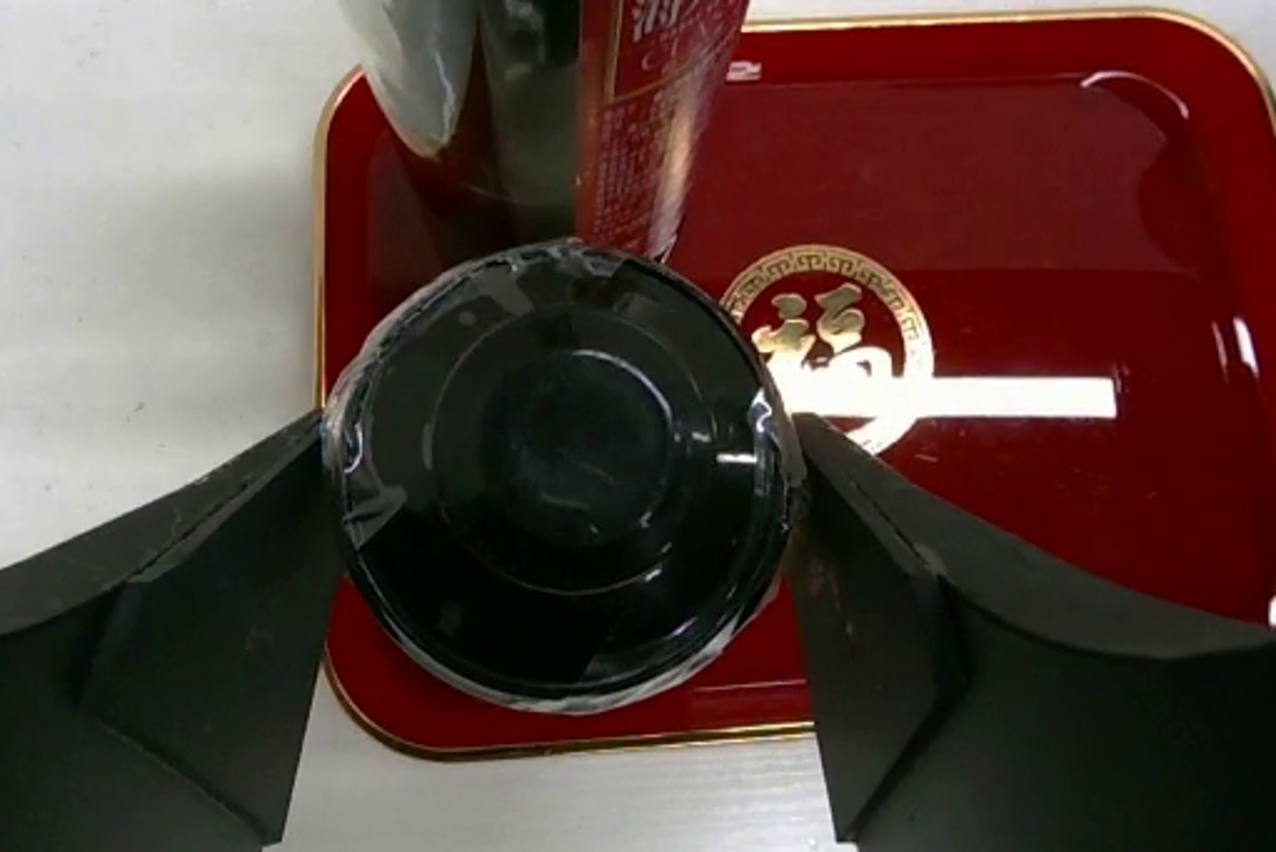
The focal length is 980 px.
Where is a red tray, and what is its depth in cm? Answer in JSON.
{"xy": [1020, 231], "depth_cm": 25.3}
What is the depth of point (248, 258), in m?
0.247
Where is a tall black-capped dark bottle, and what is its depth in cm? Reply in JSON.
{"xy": [565, 460], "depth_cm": 11.4}
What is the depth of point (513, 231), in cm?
17.6
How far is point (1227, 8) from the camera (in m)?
0.273
